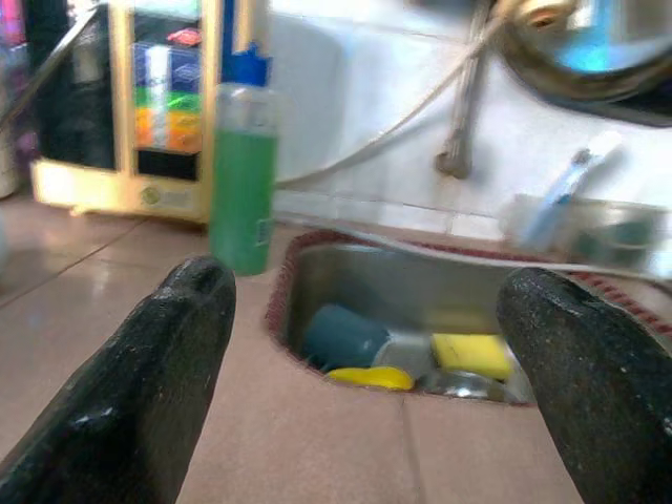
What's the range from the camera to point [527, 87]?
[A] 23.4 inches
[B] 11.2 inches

[A] 23.4 inches

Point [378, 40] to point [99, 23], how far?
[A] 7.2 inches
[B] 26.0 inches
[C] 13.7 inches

[C] 13.7 inches

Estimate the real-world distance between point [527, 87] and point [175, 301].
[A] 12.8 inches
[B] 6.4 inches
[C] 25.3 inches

[C] 25.3 inches

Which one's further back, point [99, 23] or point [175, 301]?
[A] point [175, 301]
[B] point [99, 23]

[B] point [99, 23]

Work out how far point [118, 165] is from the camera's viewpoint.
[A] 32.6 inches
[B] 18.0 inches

[B] 18.0 inches

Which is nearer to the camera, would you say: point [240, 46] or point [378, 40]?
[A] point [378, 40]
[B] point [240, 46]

[B] point [240, 46]

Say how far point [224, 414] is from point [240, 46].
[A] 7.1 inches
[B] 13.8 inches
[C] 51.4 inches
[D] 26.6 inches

[B] 13.8 inches

